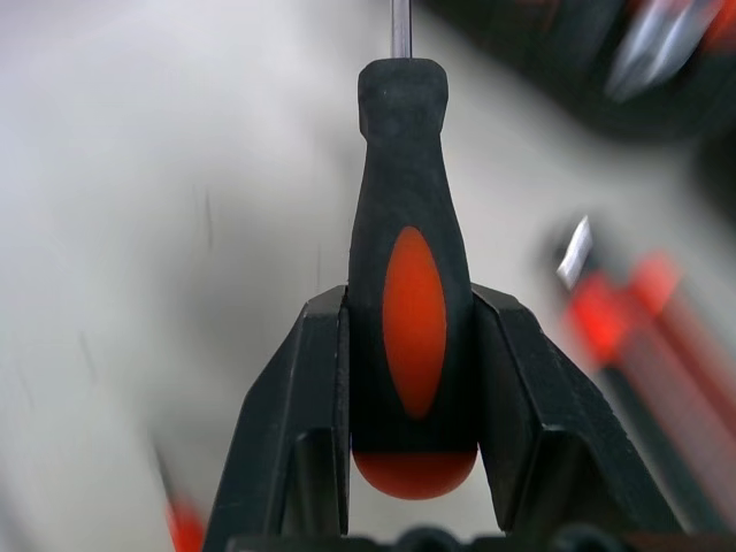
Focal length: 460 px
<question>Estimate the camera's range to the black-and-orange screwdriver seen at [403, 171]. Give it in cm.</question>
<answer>8.3</answer>
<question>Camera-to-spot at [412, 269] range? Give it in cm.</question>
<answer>7.7</answer>
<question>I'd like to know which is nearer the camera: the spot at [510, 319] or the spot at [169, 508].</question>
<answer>spot at [510, 319]</answer>
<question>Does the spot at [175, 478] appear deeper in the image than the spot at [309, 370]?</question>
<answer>yep</answer>
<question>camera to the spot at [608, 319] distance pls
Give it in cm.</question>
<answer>11.5</answer>
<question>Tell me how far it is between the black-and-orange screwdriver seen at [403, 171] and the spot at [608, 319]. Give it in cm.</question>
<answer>7.0</answer>
